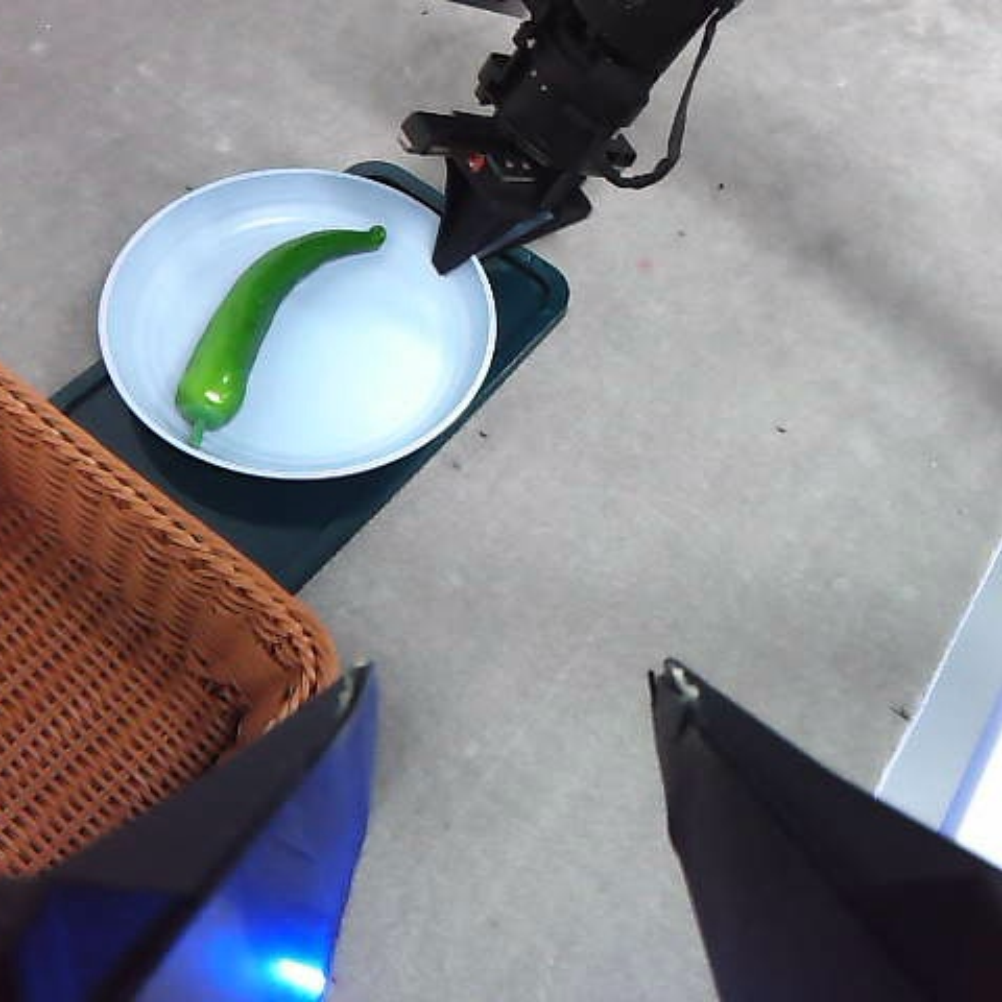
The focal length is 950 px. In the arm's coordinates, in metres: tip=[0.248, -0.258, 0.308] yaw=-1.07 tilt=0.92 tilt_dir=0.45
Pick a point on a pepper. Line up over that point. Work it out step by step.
Pepper: pixel (255, 324)
Spot straight below the gripper: (472, 956)
Gap right in the picture ≈ -0.120 m
Gap up in the picture ≈ 0.295 m
Picture right, in the arm's axes = (cos(yaw), sin(yaw)) = (cos(-1.07), sin(-1.07)) = (0.480, -0.877)
Picture up, in the arm's axes = (-sin(yaw), cos(yaw)) = (0.877, 0.480)
Move = gap right * picture right + gap up * picture up = -0.120 * (0.480, -0.877) + 0.295 * (0.877, 0.480) = (0.201, 0.247) m
New position = tip + move = (0.248, -0.258) + (0.201, 0.247) = (0.449, -0.011) m
Length of the move = sqrt(0.201^2 + 0.247^2) = 0.318 m
Lined up before the move (within 0.02 m)? 0.318 >= 0.02, so no
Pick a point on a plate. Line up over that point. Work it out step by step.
Plate: pixel (368, 374)
Spot straight below the gripper: (472, 956)
Gap right in the picture ≈ -0.063 m
Gap up in the picture ≈ 0.281 m
Picture right, in the arm's axes = (cos(yaw), sin(yaw)) = (cos(-1.07), sin(-1.07)) = (0.480, -0.877)
Picture up, in the arm's axes = (-sin(yaw), cos(yaw)) = (0.877, 0.480)
Move = gap right * picture right + gap up * picture up = -0.063 * (0.480, -0.877) + 0.281 * (0.877, 0.480) = (0.216, 0.190) m
New position = tip + move = (0.248, -0.258) + (0.216, 0.190) = (0.464, -0.068) m
Length of the move = sqrt(0.216^2 + 0.190^2) = 0.288 m
Lined up before the move (within 0.02 m)? 0.288 >= 0.02, so no
